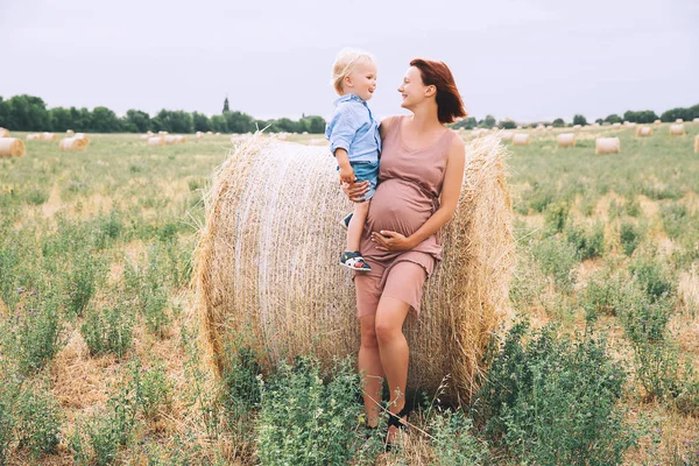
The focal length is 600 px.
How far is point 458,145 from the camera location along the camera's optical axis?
3.75 meters

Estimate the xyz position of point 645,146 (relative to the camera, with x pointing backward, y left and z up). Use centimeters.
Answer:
(-2872, -1429, 418)

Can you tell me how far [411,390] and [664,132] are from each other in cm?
4137

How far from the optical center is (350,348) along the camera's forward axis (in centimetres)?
405

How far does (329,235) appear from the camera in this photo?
4062 millimetres

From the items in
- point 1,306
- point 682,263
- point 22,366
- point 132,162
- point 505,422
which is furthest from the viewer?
point 132,162

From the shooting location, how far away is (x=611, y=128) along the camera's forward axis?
5025 centimetres

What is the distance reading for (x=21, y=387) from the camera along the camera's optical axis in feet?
13.0

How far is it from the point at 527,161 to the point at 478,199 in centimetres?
1833

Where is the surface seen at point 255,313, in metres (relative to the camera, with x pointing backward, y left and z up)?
(-4.19, 0.66, -0.57)

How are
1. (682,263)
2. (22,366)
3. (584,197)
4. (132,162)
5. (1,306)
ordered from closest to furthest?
(22,366)
(1,306)
(682,263)
(584,197)
(132,162)

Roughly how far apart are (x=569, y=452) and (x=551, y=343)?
3.76 feet

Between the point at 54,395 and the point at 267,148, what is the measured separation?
2.36 meters

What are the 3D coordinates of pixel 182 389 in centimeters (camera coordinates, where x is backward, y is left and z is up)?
(-439, 123, -115)

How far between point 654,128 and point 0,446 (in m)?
47.1

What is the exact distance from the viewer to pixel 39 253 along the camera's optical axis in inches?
273

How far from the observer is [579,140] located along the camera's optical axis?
1347 inches

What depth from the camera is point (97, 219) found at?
8.75 m

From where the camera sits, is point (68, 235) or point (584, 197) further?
point (584, 197)

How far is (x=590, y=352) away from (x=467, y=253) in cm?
105

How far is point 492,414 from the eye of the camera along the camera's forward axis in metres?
3.92

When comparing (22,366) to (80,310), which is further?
(80,310)
